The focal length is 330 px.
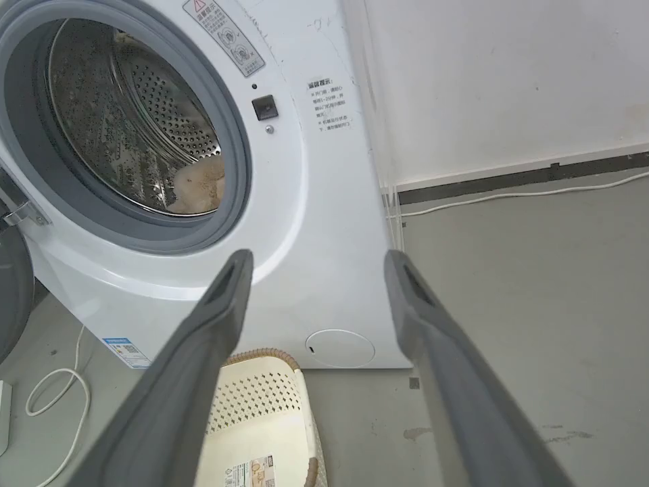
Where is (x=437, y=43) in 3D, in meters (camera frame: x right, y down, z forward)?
(0.241, -0.430, 0.713)

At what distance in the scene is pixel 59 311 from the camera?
1.052 m

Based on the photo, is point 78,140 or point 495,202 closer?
point 78,140

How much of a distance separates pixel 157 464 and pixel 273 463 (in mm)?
560

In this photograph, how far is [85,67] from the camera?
49.0 centimetres

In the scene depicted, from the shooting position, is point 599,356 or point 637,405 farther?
point 599,356

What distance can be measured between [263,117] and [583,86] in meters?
0.767

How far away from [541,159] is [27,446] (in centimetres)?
135.8

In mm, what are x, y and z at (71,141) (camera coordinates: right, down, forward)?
(-394, -160, 487)

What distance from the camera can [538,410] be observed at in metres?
0.492

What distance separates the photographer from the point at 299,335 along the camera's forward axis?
0.537 m

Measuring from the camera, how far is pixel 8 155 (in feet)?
1.359

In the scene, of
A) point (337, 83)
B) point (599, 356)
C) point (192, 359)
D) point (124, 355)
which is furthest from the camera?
point (124, 355)

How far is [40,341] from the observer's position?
948mm

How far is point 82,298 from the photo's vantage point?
1.857 ft

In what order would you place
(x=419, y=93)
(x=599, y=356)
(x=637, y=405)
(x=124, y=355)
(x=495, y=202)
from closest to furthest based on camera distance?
(x=637, y=405), (x=599, y=356), (x=124, y=355), (x=419, y=93), (x=495, y=202)

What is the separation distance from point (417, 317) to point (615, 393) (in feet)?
1.944

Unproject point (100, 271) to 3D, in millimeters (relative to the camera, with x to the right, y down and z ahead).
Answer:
(-372, 46, 527)

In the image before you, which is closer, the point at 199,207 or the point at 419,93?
the point at 199,207

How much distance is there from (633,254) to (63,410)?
124.5 cm

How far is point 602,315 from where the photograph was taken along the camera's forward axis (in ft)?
1.888

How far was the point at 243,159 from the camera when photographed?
1.218 ft

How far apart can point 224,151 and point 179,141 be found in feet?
1.390
